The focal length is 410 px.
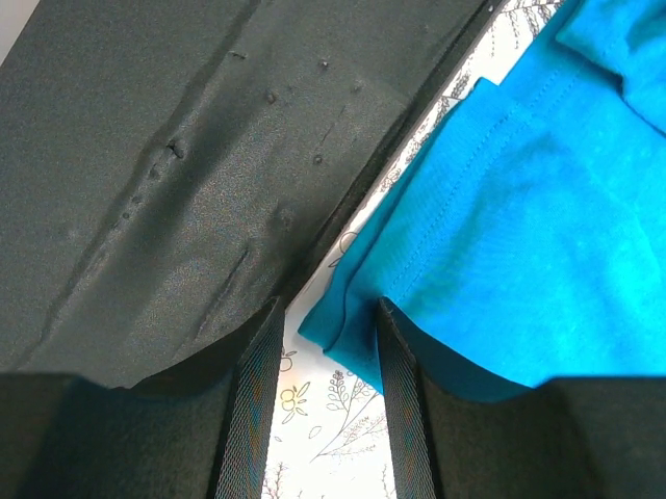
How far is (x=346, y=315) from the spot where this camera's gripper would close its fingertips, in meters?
0.007

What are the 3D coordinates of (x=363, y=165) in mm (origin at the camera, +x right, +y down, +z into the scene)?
(11, -32, 148)

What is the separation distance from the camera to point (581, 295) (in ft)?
0.514

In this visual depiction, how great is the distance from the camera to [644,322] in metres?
0.161

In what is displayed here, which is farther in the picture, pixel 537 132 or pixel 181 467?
pixel 537 132

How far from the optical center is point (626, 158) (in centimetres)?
15.1

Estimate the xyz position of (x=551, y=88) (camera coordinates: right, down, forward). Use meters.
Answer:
(0.079, -0.060, 0.146)

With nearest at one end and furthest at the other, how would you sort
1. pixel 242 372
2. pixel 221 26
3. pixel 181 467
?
pixel 181 467, pixel 242 372, pixel 221 26

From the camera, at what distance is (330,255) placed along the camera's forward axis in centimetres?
15.0

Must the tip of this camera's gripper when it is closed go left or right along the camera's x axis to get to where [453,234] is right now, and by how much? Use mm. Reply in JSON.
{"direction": "right", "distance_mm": 45}

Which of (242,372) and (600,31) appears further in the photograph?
(600,31)

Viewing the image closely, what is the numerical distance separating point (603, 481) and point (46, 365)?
17.2 cm

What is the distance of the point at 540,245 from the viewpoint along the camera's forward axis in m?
0.152

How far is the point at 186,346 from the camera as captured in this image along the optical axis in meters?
0.151

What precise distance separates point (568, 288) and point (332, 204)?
3.79 inches

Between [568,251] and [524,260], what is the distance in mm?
17

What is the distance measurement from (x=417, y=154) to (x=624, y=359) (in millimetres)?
118

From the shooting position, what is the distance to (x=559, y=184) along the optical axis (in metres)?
0.149

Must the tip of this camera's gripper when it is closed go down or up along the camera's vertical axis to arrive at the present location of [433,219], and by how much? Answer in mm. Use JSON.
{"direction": "up", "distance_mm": 32}

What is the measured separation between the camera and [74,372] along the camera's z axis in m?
0.148

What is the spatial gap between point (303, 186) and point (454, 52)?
0.072 metres

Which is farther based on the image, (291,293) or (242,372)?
(291,293)

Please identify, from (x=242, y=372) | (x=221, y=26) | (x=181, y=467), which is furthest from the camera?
(x=221, y=26)

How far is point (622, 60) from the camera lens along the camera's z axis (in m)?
0.143

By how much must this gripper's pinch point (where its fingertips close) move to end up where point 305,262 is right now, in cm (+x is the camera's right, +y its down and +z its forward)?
(-0.9, -1.6, 0.2)

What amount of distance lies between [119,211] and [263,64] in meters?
0.071

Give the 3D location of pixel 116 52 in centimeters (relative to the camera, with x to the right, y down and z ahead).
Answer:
(-7.2, -6.7, 13.4)
